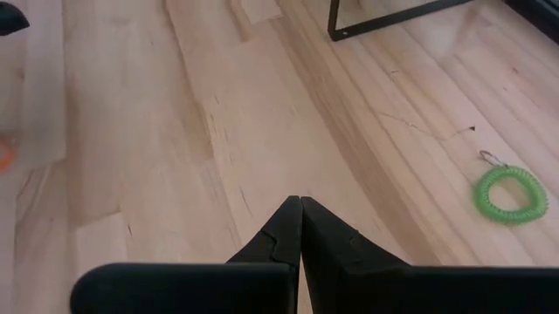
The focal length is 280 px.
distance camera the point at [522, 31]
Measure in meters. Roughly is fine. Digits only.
0.32
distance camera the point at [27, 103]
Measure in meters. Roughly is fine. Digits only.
0.31
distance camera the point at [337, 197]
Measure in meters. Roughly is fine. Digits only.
0.24
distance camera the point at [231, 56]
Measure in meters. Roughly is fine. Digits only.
0.33
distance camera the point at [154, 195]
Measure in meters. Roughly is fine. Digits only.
0.25
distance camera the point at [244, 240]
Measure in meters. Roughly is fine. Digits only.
0.23
